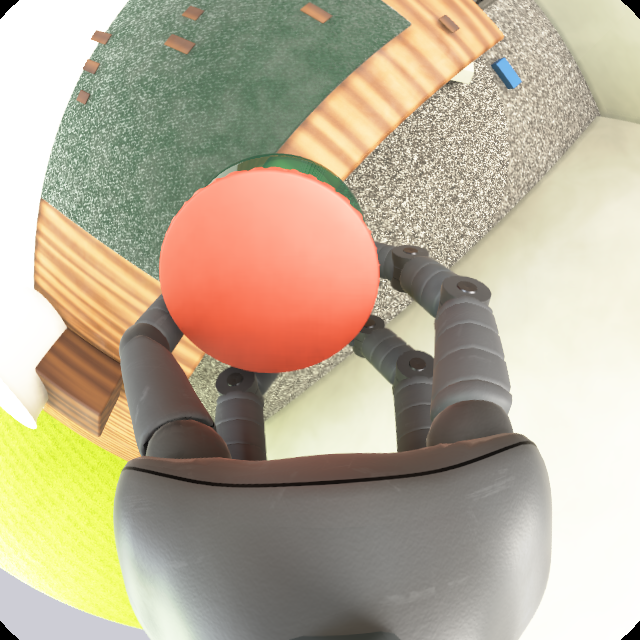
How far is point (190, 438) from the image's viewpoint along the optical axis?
4.3 centimetres

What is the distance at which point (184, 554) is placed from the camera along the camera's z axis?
21 mm

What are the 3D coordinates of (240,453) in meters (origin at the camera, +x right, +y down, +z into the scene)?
(-0.026, 0.043, 0.076)

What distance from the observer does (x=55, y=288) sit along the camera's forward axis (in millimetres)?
398

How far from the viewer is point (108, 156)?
10.43 inches

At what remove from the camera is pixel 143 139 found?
0.863ft

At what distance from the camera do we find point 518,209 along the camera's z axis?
96.8 cm

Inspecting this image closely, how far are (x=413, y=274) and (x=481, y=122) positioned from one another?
1272mm

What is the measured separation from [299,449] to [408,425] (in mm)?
1521

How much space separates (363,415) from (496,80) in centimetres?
170.5

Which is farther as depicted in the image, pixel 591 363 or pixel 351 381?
pixel 351 381

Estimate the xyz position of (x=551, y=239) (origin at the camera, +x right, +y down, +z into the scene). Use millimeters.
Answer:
(950, -330, 757)

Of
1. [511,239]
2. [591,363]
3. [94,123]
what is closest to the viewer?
[94,123]

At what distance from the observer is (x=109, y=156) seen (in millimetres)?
265

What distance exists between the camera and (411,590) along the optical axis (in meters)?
0.016

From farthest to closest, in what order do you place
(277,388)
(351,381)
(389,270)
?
(277,388) > (351,381) > (389,270)

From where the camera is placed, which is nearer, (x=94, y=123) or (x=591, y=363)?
(x=94, y=123)

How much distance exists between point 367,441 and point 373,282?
45.32 inches

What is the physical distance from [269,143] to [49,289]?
61.6 cm

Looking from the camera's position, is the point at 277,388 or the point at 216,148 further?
the point at 277,388

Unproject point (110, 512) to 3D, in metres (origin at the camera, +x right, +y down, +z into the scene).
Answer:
(-1.272, 1.169, 0.936)

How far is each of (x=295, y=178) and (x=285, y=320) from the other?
42mm

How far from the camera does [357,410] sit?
1.235 m
